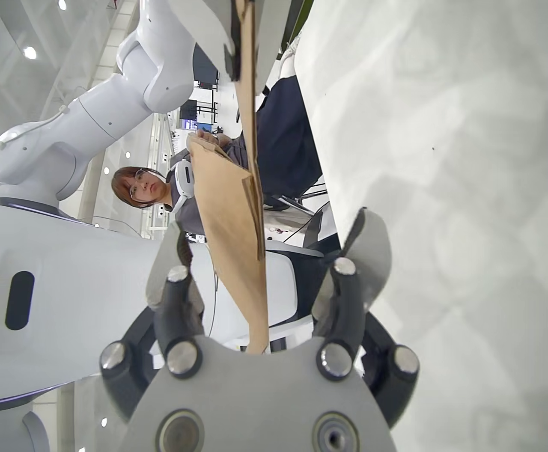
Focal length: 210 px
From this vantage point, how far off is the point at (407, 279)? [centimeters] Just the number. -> 22
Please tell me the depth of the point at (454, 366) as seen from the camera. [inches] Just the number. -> 7
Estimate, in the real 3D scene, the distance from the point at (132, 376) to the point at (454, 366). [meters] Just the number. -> 0.26
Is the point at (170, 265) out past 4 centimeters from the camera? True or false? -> true
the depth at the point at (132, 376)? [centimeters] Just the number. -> 6
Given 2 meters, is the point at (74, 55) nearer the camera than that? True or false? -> false
